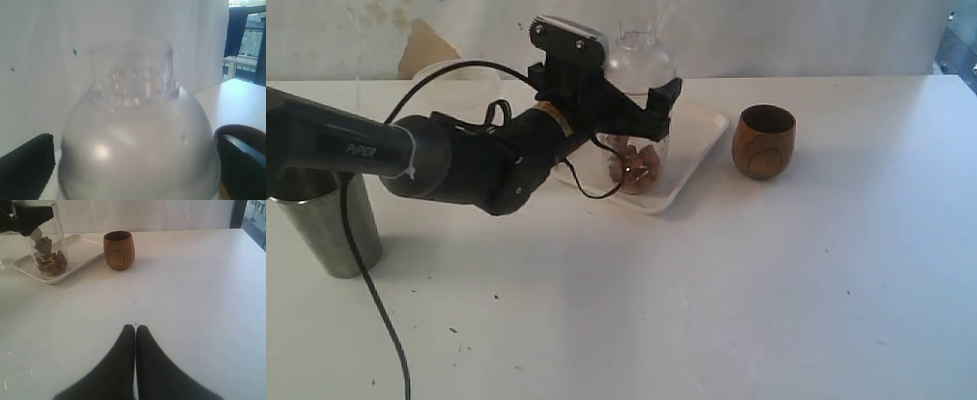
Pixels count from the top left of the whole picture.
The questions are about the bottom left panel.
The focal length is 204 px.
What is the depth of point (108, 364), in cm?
8.0
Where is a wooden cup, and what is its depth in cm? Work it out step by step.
Pixel: (119, 250)
Edge pixels: (119, 230), (119, 270)
Size in pixels = 270 - 230 = 40 px
Real size: about 9.1 cm
Depth = focal length * real size / size in pixels = 204 * 9.1 / 40 = 46.4 cm
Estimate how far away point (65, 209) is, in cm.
65.9
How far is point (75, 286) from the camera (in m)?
0.439
